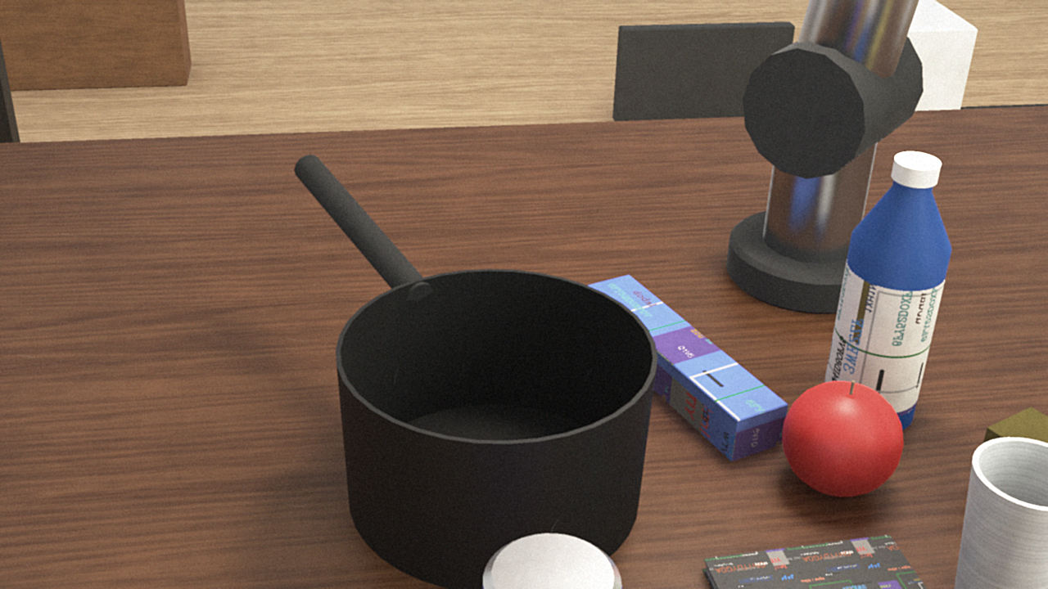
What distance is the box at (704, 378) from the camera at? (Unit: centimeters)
It's roughly 88.3 centimetres from the lens.
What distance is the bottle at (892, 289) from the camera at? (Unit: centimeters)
It's roughly 83.1 centimetres from the lens.
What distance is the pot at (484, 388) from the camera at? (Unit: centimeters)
It's roughly 89.6 centimetres from the lens.
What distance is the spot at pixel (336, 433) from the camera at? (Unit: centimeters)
It's roughly 87.5 centimetres from the lens.
